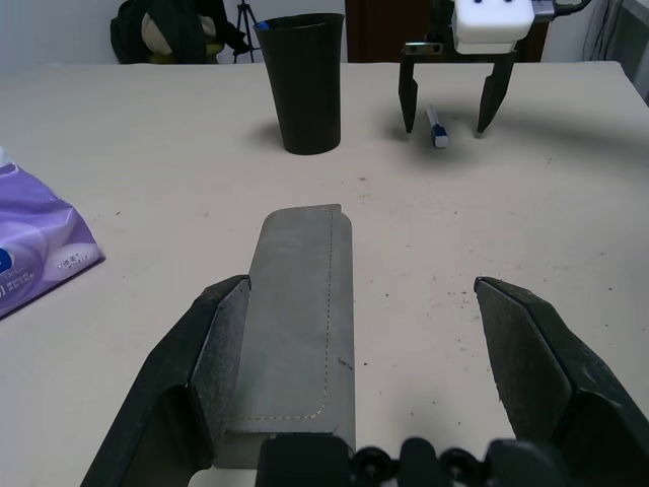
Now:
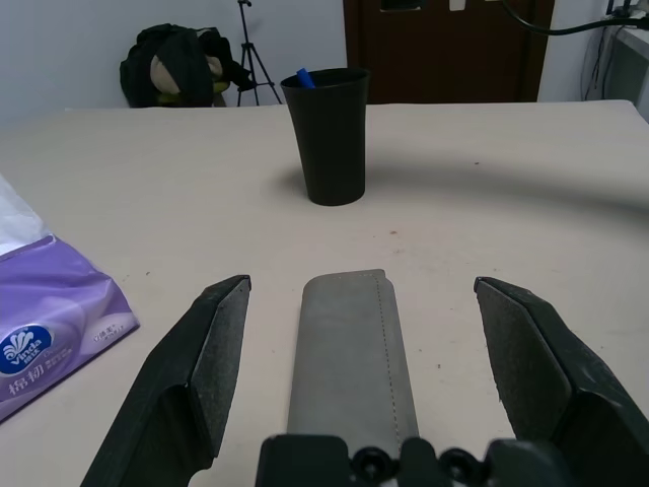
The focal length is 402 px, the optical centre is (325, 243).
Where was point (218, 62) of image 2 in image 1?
[212, 22]
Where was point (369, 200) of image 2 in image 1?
[343, 149]
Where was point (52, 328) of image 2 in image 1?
[12, 250]
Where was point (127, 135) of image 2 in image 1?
[110, 89]
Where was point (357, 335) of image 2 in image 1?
[306, 261]
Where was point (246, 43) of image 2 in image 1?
[243, 4]
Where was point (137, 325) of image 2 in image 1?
[102, 257]
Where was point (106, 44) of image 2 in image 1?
out of view
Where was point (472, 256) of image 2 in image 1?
[434, 200]
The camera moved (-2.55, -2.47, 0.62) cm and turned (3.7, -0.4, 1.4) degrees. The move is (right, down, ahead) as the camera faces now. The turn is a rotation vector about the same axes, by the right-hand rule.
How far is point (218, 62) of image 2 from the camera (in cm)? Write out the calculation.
In image 1: (212, 22)
Lens distortion: small
With the camera's turn undone = (212, 22) rotated by (-3.7, 0.4, -1.4) degrees = (214, 58)
Parallax in x = 214 − 218 = -4 px, too small to triangulate
Depth by eye ≈ 230.8 cm
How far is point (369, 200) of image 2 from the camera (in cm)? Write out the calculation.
In image 1: (343, 149)
Lens distortion: small
With the camera's turn undone = (343, 149) rotated by (-3.7, 0.4, -1.4) degrees = (344, 176)
Parallax in x = 344 − 369 = -25 px
Pixels from centre = 344 − 325 = 19 px
Depth = (focal length × move right − pixels from centre × move ahead) / parallax = (402 × (-2.55) − 19 × 0.62) / (-25) = (-1025.1 − 11.78) / (-25) = -1036.88 / (-25) = 41.5 cm
